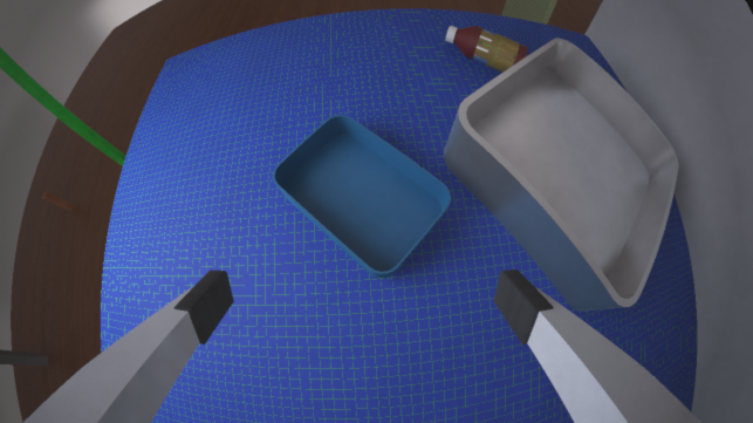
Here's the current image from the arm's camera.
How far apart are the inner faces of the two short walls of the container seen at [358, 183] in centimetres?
~17.0 centimetres
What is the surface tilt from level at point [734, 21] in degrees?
~90°
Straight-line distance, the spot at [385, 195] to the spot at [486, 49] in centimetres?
~29.0 centimetres
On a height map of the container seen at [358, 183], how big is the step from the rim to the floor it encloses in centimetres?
~3.7 centimetres
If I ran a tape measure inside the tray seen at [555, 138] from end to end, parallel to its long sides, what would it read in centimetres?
~31.9 centimetres
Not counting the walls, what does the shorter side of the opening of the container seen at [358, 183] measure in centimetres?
~11.4 centimetres
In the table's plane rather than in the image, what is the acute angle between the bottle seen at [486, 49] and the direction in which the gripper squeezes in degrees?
~27°
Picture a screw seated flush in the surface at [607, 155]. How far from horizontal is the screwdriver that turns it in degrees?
~90°
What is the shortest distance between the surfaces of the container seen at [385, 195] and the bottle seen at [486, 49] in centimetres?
~23.7 centimetres
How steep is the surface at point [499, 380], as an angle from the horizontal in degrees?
~0°
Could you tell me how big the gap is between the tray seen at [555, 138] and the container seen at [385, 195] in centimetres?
~3.9 centimetres
